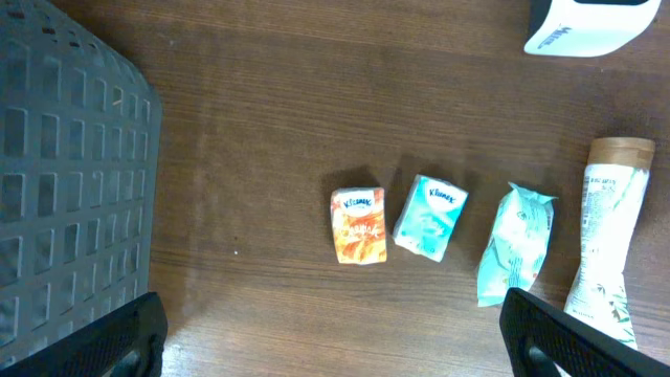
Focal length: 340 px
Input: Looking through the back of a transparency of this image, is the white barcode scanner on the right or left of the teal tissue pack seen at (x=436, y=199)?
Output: left
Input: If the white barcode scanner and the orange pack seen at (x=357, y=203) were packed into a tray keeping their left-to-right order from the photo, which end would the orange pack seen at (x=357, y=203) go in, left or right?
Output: left
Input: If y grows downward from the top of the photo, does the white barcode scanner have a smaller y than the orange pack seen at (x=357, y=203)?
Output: yes
